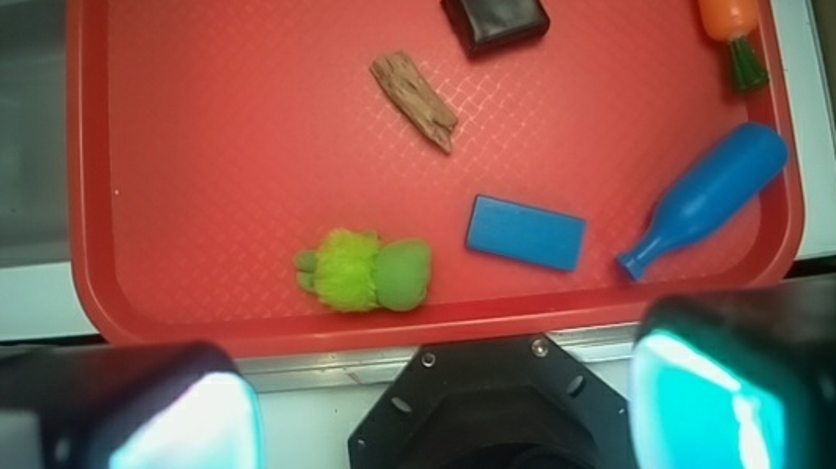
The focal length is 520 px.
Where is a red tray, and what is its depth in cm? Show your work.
Position in the image: (147, 279)
Edge pixels: (67, 117), (777, 48)
Size in the image = sqrt((777 - 67)**2 + (117 - 48)**2) = 713 px
True size ~ 42.2 cm
Distance = focal length * true size / size in the image = 520 * 42.2 / 713 = 30.8 cm
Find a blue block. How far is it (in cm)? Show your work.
Position in the image: (523, 235)
Edge pixels: (470, 220), (581, 247)
Size in the image = sqrt((581 - 470)**2 + (247 - 220)**2) = 114 px
True size ~ 6.5 cm
Distance = focal length * true size / size in the image = 520 * 6.5 / 114 = 29.6 cm
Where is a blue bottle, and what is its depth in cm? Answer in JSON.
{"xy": [707, 200], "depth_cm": 28.9}
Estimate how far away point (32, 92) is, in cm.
31.5
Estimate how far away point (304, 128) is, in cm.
31.0
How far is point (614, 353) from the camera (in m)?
0.296
